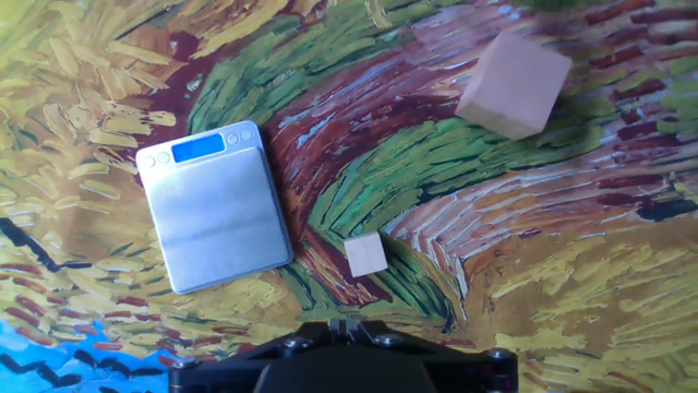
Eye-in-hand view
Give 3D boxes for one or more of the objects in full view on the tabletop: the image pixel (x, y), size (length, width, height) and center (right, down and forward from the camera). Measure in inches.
small wooden cube: [513, 90], [2.5, 2.5, 2.3], [5.0, -3.3, 15.6] in

